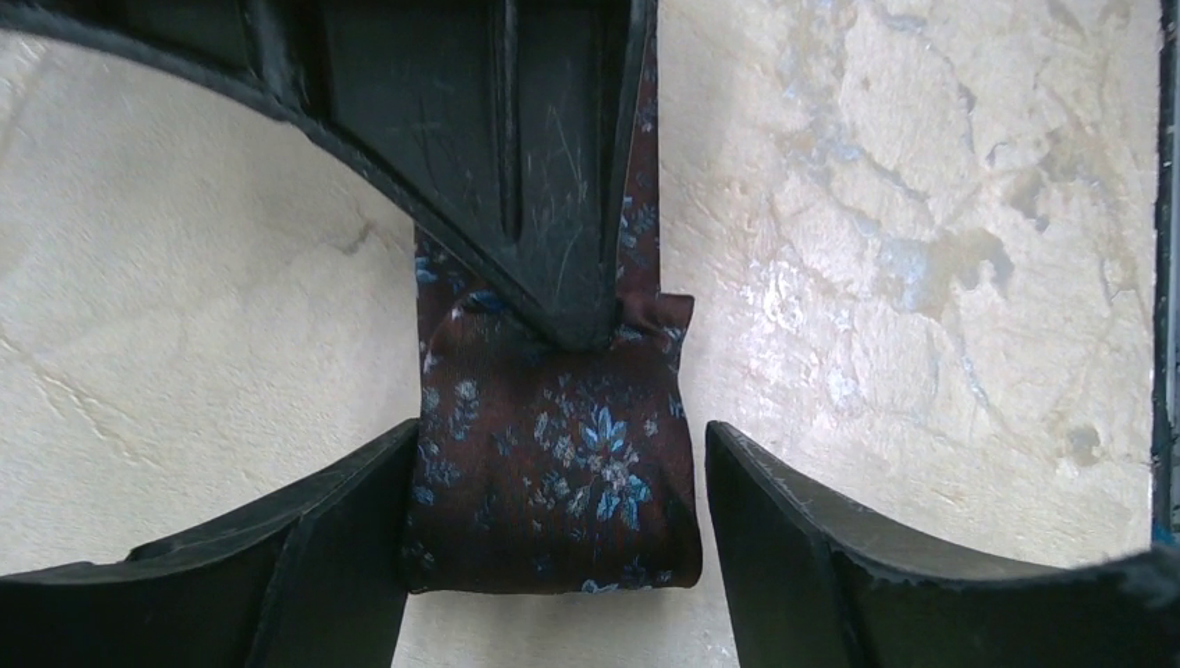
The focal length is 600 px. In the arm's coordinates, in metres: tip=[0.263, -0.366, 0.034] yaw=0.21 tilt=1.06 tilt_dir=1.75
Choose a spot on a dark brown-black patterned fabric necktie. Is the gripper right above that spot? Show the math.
Dark brown-black patterned fabric necktie: at (551, 511)
Going straight down, the gripper lands at: (568, 435)
Gap right in the picture ≈ -0.004 m
Gap up in the picture ≈ -0.017 m
Picture right, in the arm's axes = (cos(yaw), sin(yaw)) = (cos(0.21), sin(0.21)) = (0.978, 0.208)
Picture up, in the arm's axes = (-sin(yaw), cos(yaw)) = (-0.208, 0.978)
Move = gap right × picture right + gap up × picture up = -0.004 × (0.978, 0.208) + (-0.017) × (-0.208, 0.978) = (0.000, -0.017) m
Goal = tip + move = (0.263, -0.366) + (0.000, -0.017) = (0.263, -0.383) m
Distance to move = √(0.000² + (-0.017)²) = 0.017 m
Lined up (within 0.02 m)? 0.017 < 0.02, so yes
